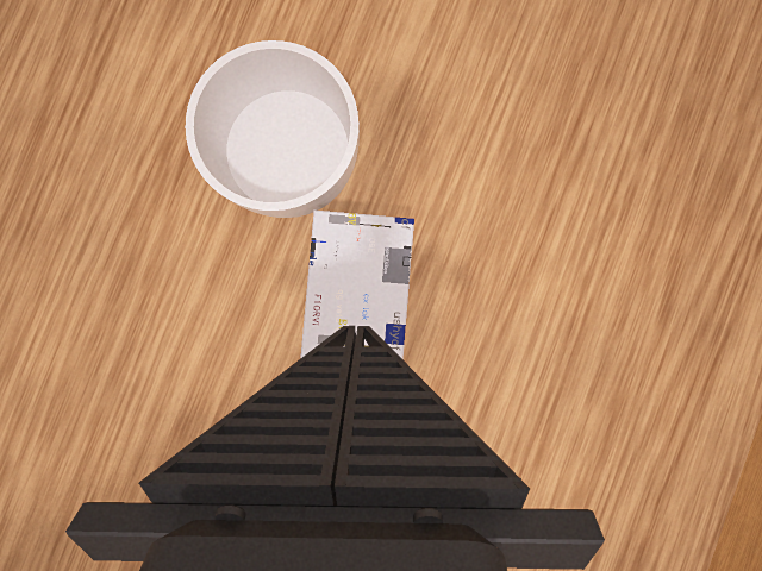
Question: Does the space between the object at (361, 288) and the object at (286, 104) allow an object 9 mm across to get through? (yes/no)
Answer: No

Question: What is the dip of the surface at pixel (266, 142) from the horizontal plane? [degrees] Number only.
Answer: 0

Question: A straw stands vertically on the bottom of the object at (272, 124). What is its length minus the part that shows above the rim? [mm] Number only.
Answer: 34

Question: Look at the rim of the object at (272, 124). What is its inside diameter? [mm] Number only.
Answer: 79

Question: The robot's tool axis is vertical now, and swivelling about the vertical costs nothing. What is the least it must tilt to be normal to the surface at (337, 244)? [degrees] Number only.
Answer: 0

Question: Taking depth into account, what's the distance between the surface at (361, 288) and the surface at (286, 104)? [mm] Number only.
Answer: 125

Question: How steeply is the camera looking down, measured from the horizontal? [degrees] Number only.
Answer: 88

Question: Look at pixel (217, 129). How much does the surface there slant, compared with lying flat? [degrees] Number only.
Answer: 82

